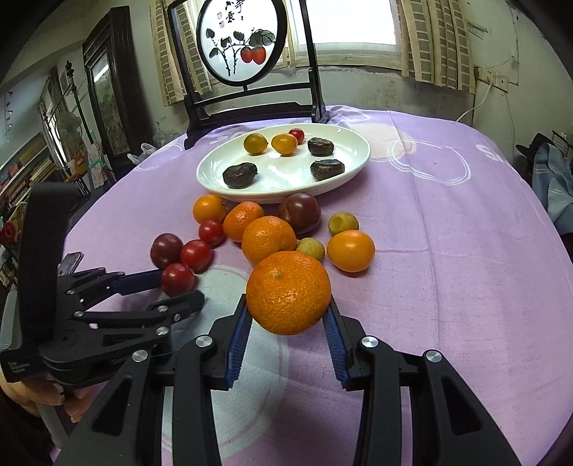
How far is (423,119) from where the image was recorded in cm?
40.4

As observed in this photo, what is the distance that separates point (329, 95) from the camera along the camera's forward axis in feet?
2.93

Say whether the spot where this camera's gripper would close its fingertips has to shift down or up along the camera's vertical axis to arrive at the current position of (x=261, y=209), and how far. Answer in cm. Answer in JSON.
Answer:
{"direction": "up", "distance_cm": 7.0}

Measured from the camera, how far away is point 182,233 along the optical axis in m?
0.25

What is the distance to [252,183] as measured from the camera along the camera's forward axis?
0.955 feet

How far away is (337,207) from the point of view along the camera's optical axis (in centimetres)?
24.3

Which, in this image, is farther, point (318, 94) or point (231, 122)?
point (231, 122)

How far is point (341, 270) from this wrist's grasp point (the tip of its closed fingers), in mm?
72

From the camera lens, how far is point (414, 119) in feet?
1.33

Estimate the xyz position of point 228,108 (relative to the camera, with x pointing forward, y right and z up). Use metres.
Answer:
(1.082, -0.345, 0.798)

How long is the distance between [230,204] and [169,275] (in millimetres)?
131

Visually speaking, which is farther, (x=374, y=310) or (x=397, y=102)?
(x=397, y=102)

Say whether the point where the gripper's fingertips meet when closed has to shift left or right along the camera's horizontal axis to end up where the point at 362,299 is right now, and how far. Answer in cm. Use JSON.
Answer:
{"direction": "right", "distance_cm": 5.8}

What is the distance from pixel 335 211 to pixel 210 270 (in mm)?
144

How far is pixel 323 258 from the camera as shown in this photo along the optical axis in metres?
0.18

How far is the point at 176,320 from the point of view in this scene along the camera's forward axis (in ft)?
0.44

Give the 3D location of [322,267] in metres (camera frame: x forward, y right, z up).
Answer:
(0.115, 0.018, -0.012)

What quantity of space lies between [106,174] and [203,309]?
1976 millimetres

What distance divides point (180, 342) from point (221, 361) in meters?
0.11

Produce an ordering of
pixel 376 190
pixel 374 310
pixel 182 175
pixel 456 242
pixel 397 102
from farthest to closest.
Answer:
pixel 397 102 → pixel 182 175 → pixel 376 190 → pixel 456 242 → pixel 374 310

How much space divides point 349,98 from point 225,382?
1.15 metres

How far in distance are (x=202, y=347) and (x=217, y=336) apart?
12 millimetres

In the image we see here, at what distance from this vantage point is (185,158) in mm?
426

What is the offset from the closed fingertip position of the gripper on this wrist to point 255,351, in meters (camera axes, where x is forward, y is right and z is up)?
(0.016, -0.025, -0.040)

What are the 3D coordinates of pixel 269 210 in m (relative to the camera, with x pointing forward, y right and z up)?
(0.250, -0.021, 0.038)

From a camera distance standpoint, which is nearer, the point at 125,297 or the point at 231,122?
the point at 125,297

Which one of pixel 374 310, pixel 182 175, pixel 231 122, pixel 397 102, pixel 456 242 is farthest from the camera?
pixel 397 102
